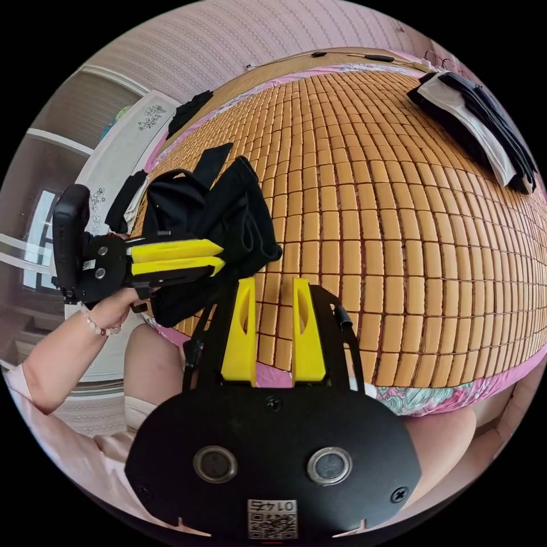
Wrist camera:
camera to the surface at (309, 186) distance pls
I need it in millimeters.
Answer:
203 millimetres
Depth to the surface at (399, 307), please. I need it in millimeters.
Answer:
136 millimetres
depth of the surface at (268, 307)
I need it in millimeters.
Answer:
204 millimetres
